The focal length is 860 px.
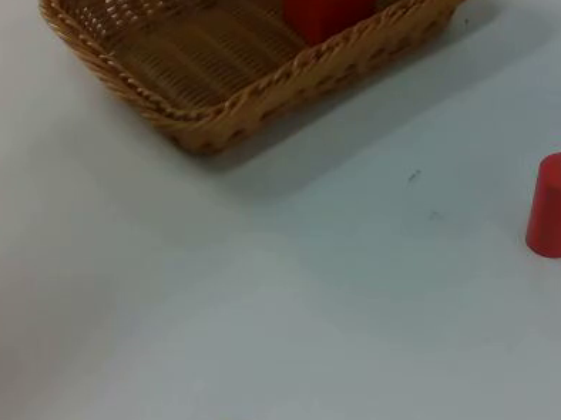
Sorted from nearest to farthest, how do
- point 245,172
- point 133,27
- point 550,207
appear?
point 550,207, point 245,172, point 133,27

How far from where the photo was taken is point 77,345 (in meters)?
0.49

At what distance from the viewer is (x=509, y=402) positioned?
1.460 feet

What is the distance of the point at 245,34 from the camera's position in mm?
664

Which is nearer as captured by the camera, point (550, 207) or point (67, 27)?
point (550, 207)

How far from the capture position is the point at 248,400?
17.89 inches

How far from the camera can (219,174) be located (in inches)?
22.73

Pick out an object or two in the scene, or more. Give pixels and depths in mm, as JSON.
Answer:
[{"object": "basket", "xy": [200, 111], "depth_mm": 530}]

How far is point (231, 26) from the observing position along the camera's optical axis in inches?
26.50

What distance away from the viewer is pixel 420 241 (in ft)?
1.73

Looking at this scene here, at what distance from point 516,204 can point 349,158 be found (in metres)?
0.11

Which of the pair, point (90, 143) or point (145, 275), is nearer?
point (145, 275)

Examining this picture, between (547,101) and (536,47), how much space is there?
0.206 ft

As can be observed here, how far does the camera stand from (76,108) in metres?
0.63

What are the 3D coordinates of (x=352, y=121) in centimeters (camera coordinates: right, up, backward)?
(5.0, 6.2, -60.7)

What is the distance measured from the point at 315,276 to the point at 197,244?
7.8 cm

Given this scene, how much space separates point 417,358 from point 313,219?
119mm

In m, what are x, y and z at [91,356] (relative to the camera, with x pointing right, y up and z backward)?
(-0.104, -0.081, -0.481)
